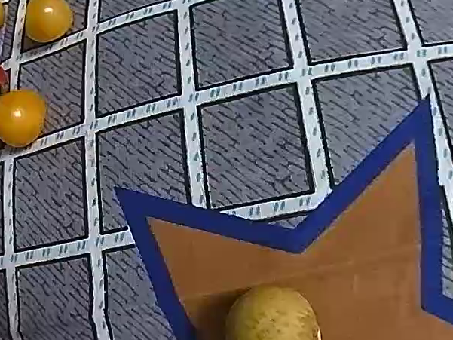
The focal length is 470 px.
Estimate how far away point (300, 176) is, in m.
0.164
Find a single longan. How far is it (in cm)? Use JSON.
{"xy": [273, 335], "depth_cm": 13.9}
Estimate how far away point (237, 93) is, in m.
0.170
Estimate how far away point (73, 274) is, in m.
0.167
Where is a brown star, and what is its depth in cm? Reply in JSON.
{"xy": [343, 339], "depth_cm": 15.5}
